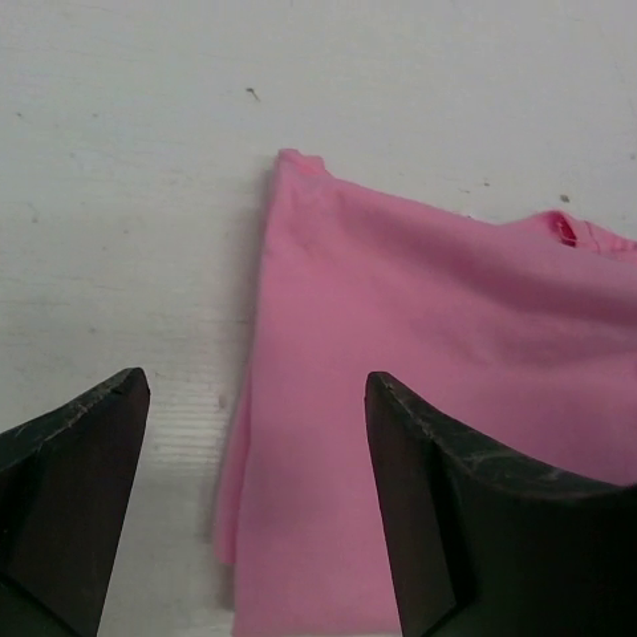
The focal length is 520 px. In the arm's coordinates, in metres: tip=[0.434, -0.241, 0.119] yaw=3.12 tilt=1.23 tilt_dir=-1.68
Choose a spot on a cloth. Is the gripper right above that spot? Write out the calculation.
Cloth: pixel (546, 328)
Going straight down, the gripper lands at: (208, 429)
Offset right in the image ≈ 0.167 m
Offset up in the image ≈ 0.053 m
Image right, in the arm's axes = (cos(yaw), sin(yaw)) = (cos(3.12), sin(3.12)) = (-1.000, 0.022)
Image up, in the arm's axes = (-sin(yaw), cos(yaw)) = (-0.022, -1.000)
Move = offset right × image right + offset up × image up = 0.167 × (-1.000, 0.022) + 0.053 × (-0.022, -1.000) = (-0.168, -0.049) m
New position = tip + move = (0.434, -0.241) + (-0.168, -0.049) = (0.266, -0.290) m
Distance to move = √((-0.168)² + (-0.049)²) = 0.175 m
Lined up (within 0.02 m)? 0.175 ≥ 0.02, so no
